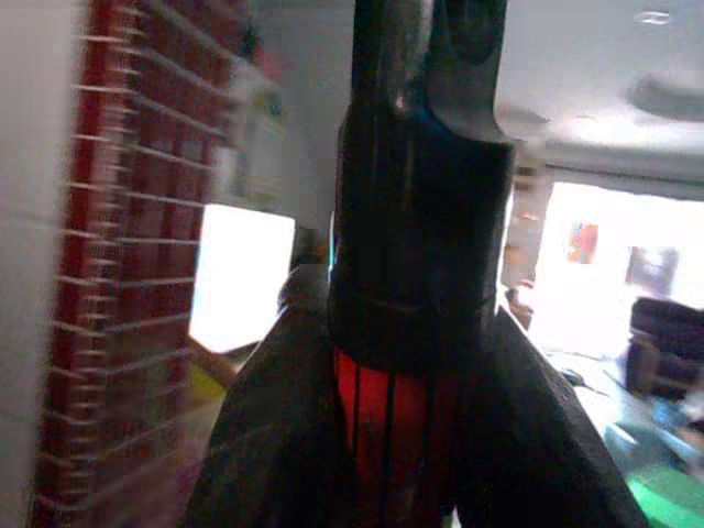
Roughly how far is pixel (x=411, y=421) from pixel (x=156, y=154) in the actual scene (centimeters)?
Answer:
45.3 cm.
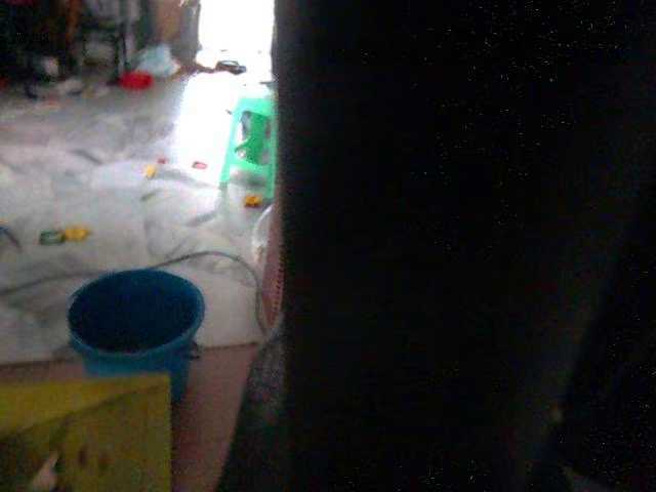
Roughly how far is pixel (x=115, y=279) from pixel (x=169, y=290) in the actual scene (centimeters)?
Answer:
10.9 cm.
